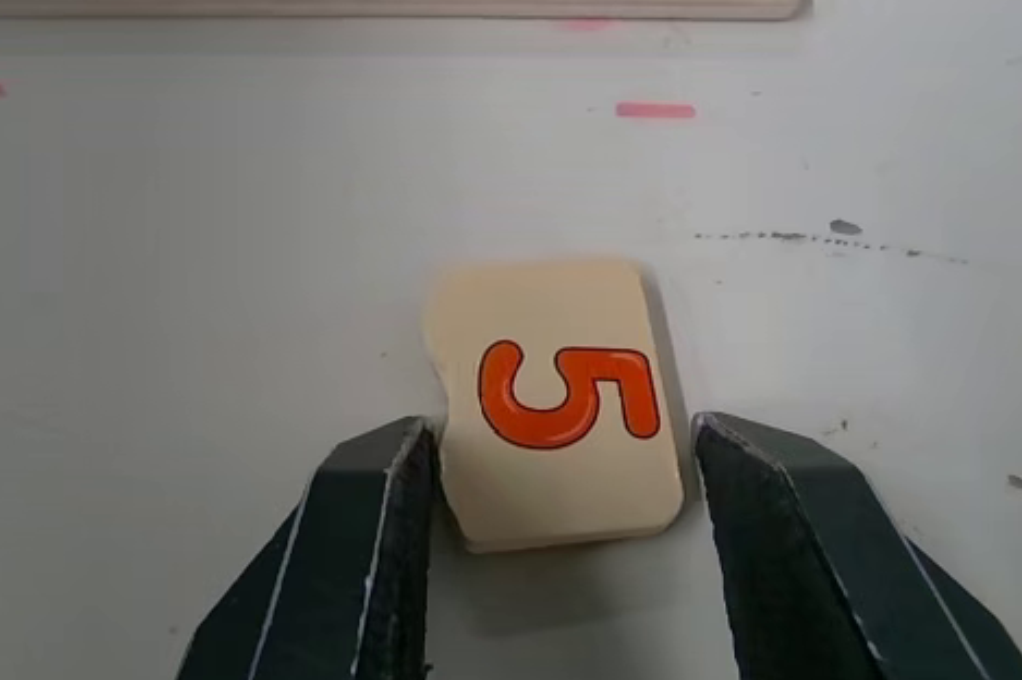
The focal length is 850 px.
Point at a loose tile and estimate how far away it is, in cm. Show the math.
Pixel: (558, 404)
Opposite edges: (450, 413), (662, 389)
Apparent size = sqrt((662 - 450)^2 + (413 - 389)^2) = 213 px
Real size ≈ 2.6 cm
Distance from the camera = focal length * real size / apparent size = 850 * 2.6 / 213 = 10.4 cm
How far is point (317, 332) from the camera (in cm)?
10.9
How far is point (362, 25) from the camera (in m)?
0.13
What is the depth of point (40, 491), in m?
0.10
